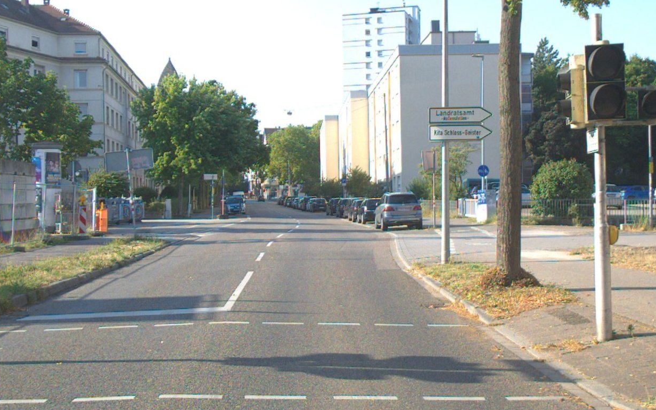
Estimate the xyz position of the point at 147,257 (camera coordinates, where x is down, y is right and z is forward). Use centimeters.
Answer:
(140, -502, 2382)

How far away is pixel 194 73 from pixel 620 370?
6502 cm

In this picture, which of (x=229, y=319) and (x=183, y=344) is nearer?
(x=183, y=344)

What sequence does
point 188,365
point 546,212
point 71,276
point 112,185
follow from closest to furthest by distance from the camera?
point 188,365, point 71,276, point 546,212, point 112,185

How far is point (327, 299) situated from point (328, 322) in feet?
7.82

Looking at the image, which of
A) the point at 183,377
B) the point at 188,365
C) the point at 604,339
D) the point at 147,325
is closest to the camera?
the point at 183,377

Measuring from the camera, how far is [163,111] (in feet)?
218

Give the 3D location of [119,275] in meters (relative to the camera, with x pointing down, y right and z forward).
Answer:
(1.44, -4.51, 18.50)

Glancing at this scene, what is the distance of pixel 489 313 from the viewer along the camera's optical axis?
11387 millimetres

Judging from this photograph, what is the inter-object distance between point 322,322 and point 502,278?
11.5 feet

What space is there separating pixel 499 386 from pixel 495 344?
6.90 feet

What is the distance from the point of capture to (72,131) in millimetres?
52707

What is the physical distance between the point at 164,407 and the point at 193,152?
61.4m

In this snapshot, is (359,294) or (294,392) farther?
(359,294)

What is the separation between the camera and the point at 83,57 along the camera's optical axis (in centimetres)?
7922

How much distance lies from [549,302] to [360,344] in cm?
354

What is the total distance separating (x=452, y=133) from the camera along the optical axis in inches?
749

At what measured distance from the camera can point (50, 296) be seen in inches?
593

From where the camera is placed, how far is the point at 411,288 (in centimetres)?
1482

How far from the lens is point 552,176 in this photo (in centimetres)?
4006

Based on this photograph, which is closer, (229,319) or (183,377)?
(183,377)

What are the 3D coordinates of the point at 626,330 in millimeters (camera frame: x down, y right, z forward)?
(1271, 3187, 9209)

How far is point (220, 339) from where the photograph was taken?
372 inches
